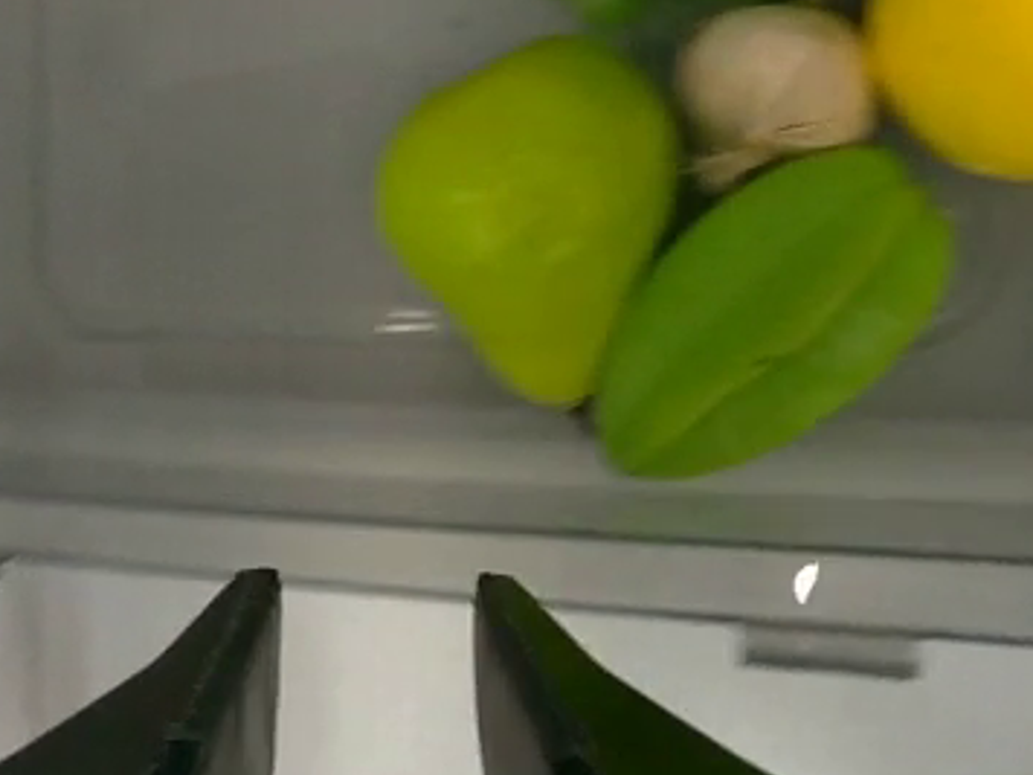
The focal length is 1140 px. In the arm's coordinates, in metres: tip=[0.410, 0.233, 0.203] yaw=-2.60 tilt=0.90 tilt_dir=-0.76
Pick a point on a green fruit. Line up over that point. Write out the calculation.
Green fruit: pixel (811, 280)
Spot straight below the gripper: (548, 531)
Gap right in the picture ≈ 0.057 m
Gap up in the picture ≈ 0.057 m
Picture right, in the arm's axes = (cos(yaw), sin(yaw)) = (cos(-2.60), sin(-2.60)) = (-0.857, -0.516)
Picture up, in the arm's axes = (-sin(yaw), cos(yaw)) = (0.516, -0.857)
Move = gap right · picture right + gap up · picture up = 0.057 · (-0.857, -0.516) + 0.057 · (0.516, -0.857) = (-0.019, -0.078) m
Goal = tip + move = (0.410, 0.233) + (-0.019, -0.078) = (0.391, 0.155) m
Distance to move = √((-0.019)² + (-0.078)²) = 0.080 m
Lined up already (within 0.02 m)? 0.080 ≥ 0.02, so no
